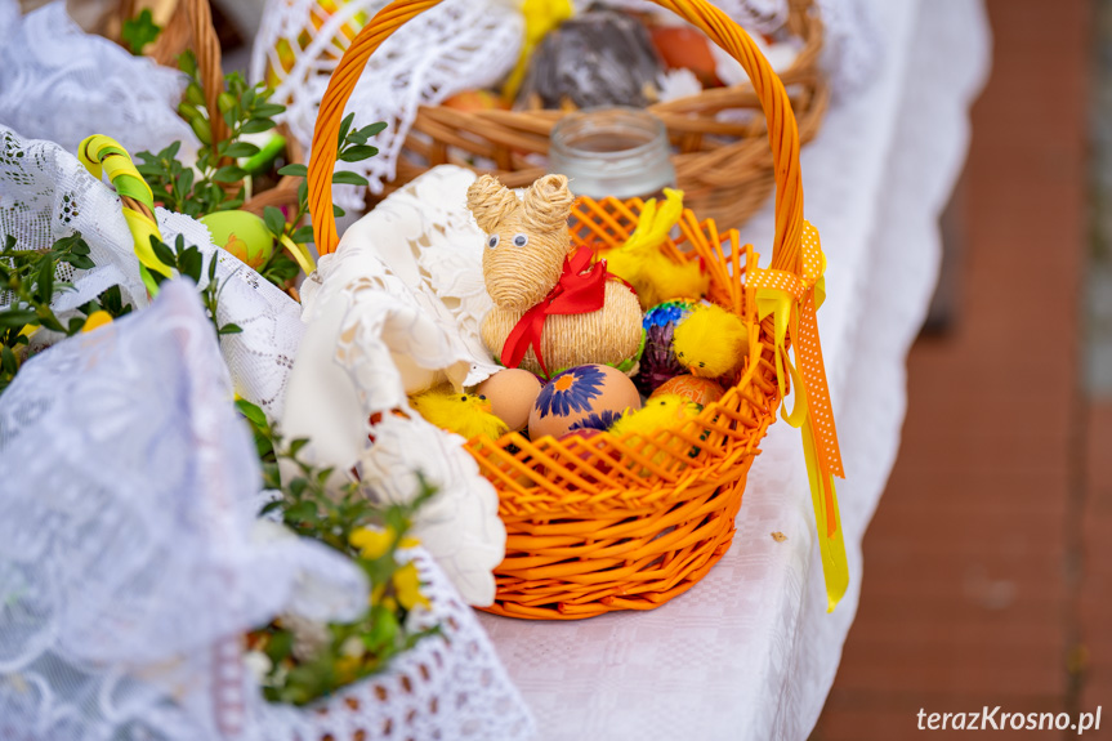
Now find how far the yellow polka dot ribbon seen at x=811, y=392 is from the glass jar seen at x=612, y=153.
around 22.0 centimetres

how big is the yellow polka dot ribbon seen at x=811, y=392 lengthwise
around 18.0 centimetres

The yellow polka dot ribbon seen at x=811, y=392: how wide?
around 2.1 centimetres

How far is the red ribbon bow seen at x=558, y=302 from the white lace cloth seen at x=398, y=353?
around 9.7 centimetres

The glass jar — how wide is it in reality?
around 7.3 centimetres

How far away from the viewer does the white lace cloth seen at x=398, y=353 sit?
around 69.3 centimetres

